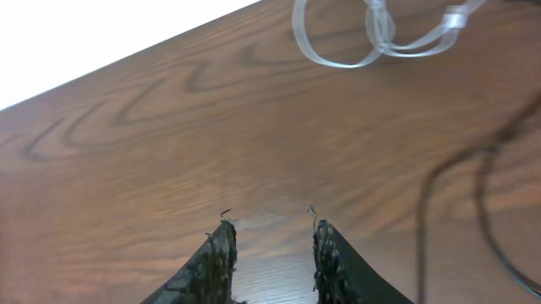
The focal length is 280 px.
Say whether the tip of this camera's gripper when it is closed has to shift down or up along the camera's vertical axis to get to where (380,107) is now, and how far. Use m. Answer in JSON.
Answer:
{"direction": "up", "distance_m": 0.088}

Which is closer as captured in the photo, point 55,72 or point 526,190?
point 526,190

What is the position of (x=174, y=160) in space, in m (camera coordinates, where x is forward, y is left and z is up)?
(0.400, 0.136, -0.015)

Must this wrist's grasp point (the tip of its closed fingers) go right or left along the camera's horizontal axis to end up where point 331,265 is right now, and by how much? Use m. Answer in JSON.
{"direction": "right", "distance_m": 0.017}

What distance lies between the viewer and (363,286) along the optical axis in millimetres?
61

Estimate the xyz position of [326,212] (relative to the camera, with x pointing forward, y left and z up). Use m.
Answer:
(0.332, -0.071, -0.075)

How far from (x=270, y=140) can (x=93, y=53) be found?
320 millimetres

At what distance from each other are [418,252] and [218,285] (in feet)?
0.943

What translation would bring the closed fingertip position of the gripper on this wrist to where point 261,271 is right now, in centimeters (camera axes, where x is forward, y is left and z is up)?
(24.6, 0.8, -11.6)

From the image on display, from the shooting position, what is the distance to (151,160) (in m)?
0.410

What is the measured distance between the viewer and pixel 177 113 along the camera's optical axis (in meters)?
0.411

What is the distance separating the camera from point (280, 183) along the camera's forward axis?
353 mm

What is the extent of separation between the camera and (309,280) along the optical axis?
324mm

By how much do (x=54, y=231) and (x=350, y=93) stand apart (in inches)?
19.73

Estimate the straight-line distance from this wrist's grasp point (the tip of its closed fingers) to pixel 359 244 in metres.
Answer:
0.257

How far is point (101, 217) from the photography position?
1.373ft

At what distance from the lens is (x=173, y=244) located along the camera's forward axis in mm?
379

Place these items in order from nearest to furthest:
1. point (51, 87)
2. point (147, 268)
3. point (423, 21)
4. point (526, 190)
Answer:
1. point (526, 190)
2. point (423, 21)
3. point (147, 268)
4. point (51, 87)

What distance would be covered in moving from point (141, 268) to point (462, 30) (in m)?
0.520

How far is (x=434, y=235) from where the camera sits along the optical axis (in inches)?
11.73

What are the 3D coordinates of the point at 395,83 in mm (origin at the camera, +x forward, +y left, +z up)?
(335, -156, 83)

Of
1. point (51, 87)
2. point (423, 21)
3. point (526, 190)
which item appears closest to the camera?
point (526, 190)

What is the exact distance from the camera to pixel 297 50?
37.6 cm

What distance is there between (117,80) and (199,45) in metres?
0.157

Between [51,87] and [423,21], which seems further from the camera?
[51,87]

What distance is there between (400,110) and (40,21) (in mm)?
470
